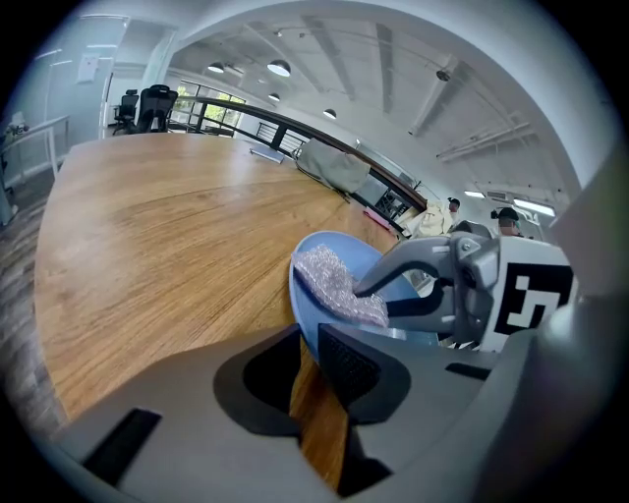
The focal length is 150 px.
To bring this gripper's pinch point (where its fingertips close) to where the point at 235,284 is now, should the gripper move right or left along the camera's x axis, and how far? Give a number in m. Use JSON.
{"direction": "left", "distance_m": 0.082}

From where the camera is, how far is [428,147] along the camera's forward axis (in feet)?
11.517

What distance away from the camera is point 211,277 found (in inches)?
4.94

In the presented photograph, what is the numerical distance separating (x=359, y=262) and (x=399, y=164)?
597.1cm

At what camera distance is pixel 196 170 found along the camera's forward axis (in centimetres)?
24.7

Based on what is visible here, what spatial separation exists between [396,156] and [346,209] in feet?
18.439

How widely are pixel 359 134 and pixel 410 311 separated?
605.5 cm

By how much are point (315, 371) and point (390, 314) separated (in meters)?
0.093

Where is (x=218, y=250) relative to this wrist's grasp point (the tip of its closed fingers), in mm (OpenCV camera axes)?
(-112, -55, 42)

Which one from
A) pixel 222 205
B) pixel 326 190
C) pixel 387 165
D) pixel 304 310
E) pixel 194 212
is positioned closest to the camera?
pixel 304 310

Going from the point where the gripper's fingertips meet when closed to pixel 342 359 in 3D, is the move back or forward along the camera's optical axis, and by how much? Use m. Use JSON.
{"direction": "back", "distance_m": 0.038}

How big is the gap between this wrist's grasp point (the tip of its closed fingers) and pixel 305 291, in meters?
0.048

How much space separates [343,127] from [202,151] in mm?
5861

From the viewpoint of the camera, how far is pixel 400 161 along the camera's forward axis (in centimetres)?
425.0

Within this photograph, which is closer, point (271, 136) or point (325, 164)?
point (325, 164)

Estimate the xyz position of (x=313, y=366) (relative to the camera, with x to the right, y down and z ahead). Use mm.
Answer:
(2, 103, 111)

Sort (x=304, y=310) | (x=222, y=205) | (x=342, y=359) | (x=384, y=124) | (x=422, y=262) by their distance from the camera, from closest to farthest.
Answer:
(x=342, y=359)
(x=422, y=262)
(x=304, y=310)
(x=222, y=205)
(x=384, y=124)

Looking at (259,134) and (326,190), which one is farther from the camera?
(259,134)

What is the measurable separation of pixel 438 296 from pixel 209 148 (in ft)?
2.134

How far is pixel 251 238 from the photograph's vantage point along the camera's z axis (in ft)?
0.620

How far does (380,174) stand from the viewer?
741 mm

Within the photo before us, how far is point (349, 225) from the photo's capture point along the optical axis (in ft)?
1.343

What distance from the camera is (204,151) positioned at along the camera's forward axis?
342 millimetres

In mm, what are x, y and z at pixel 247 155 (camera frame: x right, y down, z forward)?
(-242, -363, 478)

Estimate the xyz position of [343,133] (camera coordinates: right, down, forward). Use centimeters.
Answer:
(116.1, -423.4, 439.4)

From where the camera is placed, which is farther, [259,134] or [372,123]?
[259,134]

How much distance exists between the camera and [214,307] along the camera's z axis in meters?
0.108
